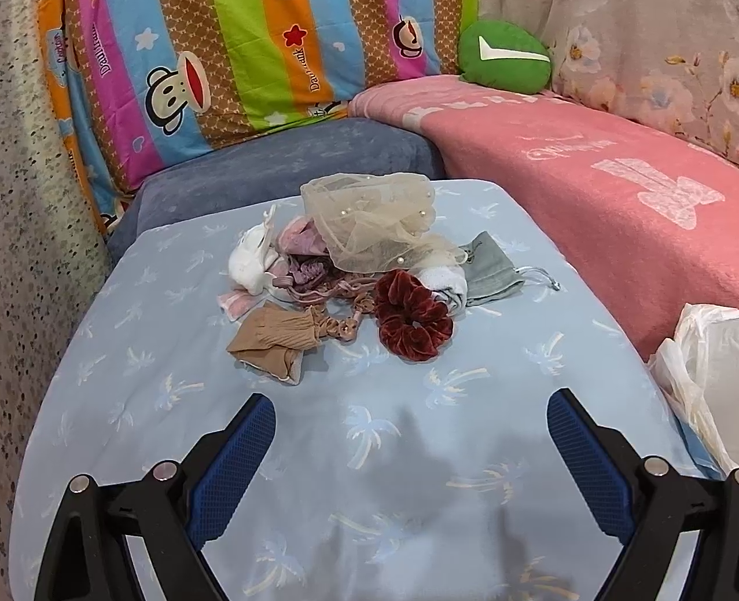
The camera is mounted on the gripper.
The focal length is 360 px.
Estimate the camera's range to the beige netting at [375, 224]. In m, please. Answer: 0.298 metres from the camera.
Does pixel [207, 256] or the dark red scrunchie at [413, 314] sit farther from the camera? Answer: Pixel [207, 256], I'd say.
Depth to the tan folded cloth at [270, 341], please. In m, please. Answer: Depth: 0.284 metres.
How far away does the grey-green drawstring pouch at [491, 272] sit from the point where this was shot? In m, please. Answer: 0.349 metres, roughly.
